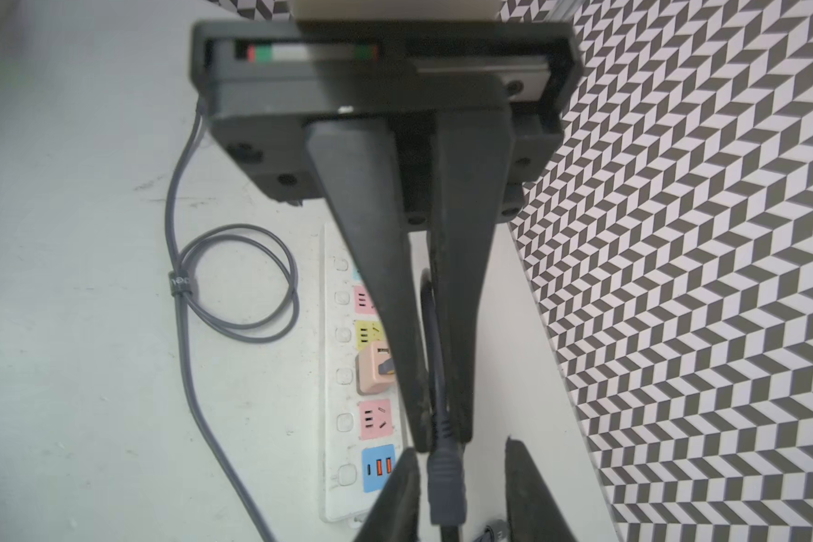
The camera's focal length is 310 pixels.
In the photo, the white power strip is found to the left of the gripper.
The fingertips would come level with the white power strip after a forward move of 0.167 m.
